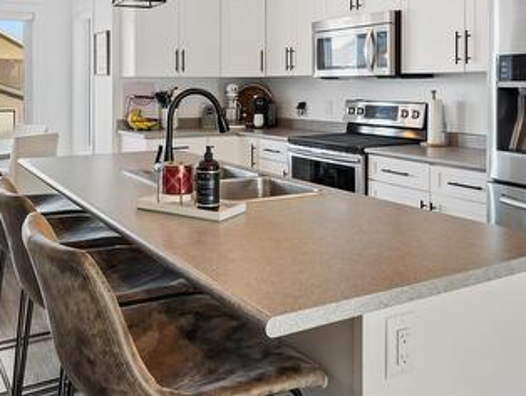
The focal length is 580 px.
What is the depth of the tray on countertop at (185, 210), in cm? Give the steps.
Opposite edges: (137, 202), (243, 213)
True span ≈ 32.4 cm
Span in the image = √((243 − 137)² + (213 − 202)²) = 107 px
Depth = focal length × true span / span in the image = 580 × 32.4 / 107 = 175.6 cm
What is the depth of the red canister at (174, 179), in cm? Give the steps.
Opposite edges: (159, 176), (193, 176)
True span ≈ 10.6 cm
Span in the image = 193 − 159 = 34 px
Depth = focal length × true span / span in the image = 580 × 10.6 / 34 = 180.8 cm
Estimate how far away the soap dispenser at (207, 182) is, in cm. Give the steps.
Opposite edges: (208, 145), (206, 210)
True span ≈ 19.1 cm
Span in the image = √((208 − 206)² + (210 − 145)²) = 65 px
Depth = focal length × true span / span in the image = 580 × 19.1 / 65 = 170.4 cm
